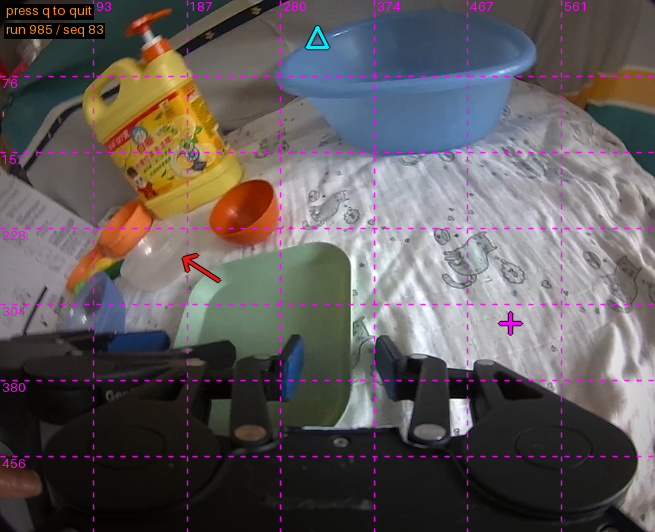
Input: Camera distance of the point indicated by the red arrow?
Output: 29.2 centimetres
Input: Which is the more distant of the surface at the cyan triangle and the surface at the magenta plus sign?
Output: the surface at the cyan triangle
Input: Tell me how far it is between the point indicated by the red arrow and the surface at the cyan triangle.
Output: 32.0 centimetres
